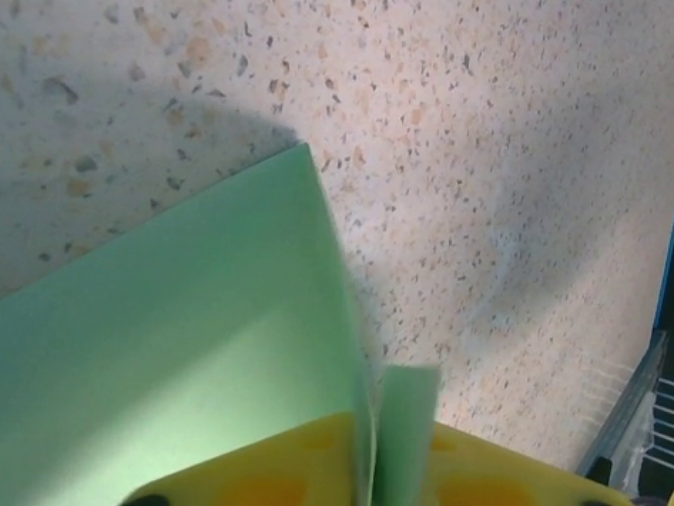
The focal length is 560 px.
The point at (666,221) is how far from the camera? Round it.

18 inches, roughly.

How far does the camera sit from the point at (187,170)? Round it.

Maybe 4 inches.

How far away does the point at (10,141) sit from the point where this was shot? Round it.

Somewhere near 3 inches.

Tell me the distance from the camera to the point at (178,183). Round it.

Roughly 4 inches from the viewpoint.

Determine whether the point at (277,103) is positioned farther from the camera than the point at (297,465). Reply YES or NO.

YES

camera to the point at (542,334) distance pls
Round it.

10 inches from the camera.

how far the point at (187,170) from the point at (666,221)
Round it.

I'd say 18 inches.

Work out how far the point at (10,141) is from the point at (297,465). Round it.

roughly 2 inches

